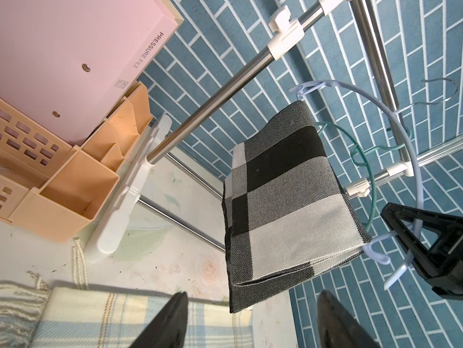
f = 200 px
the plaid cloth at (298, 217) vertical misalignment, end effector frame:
101 millimetres down.
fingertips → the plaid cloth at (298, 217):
224 millimetres.
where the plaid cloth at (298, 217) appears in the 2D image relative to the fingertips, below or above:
Above.
